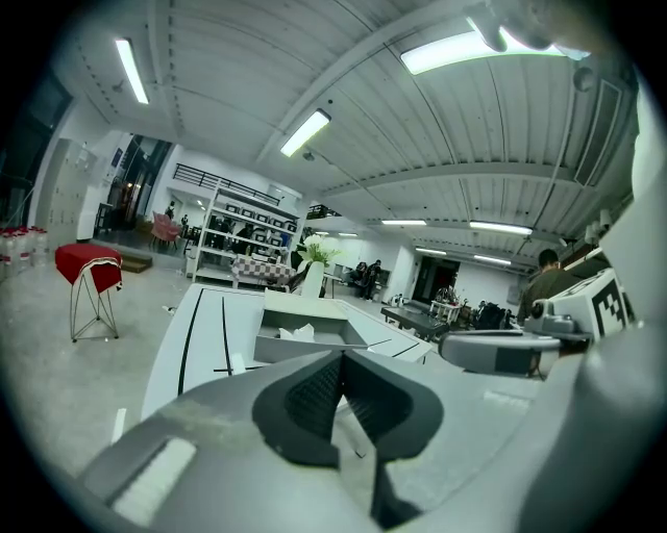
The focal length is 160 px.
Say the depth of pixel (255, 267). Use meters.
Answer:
1.787 meters
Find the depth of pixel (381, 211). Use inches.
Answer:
146.2 inches
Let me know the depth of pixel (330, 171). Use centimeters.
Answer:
268.5 centimeters
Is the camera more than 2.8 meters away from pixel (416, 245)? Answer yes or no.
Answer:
yes
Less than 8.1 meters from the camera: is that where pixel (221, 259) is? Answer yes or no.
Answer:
yes
